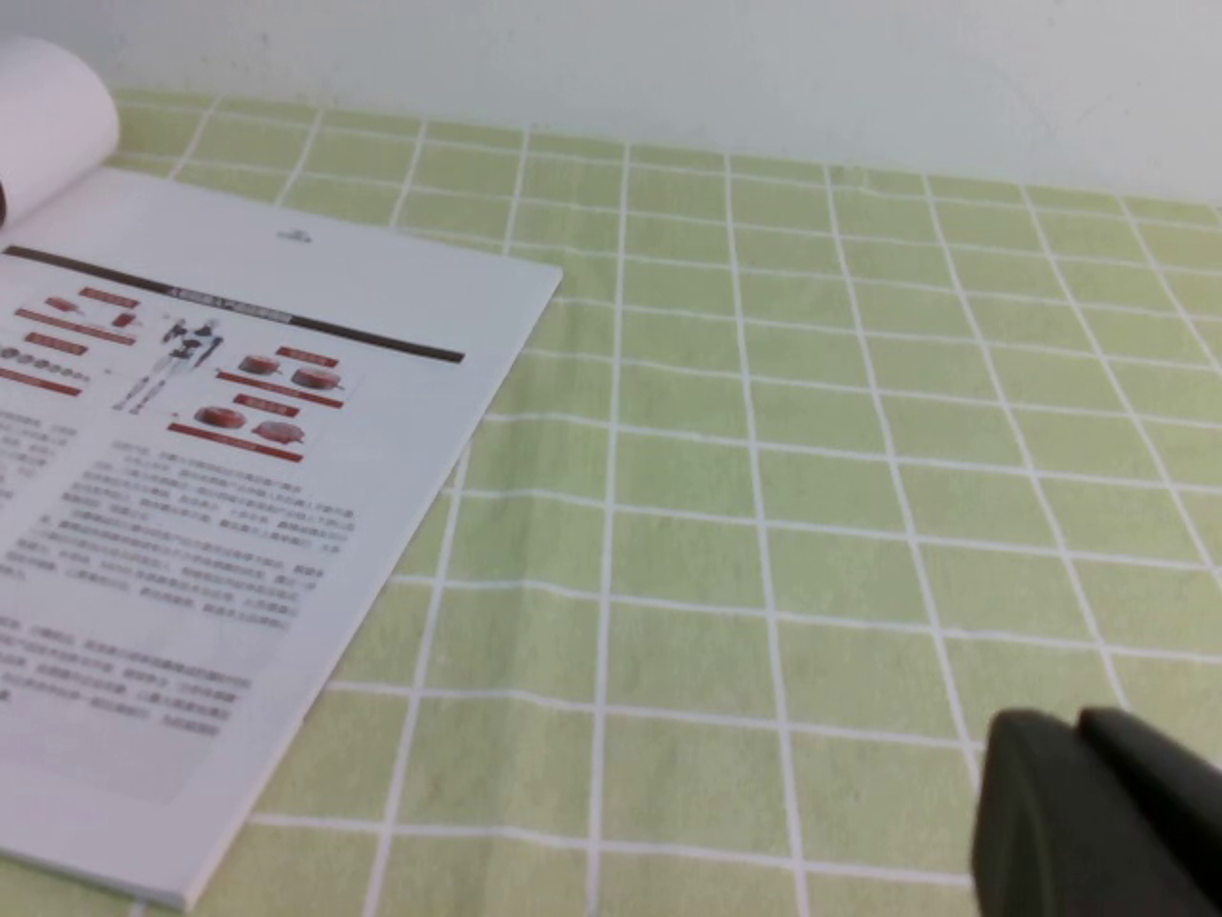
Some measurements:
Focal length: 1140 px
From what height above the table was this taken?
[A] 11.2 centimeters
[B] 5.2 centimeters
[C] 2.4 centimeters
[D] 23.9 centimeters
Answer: D
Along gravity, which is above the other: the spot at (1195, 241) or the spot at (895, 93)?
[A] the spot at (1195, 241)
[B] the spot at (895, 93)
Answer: B
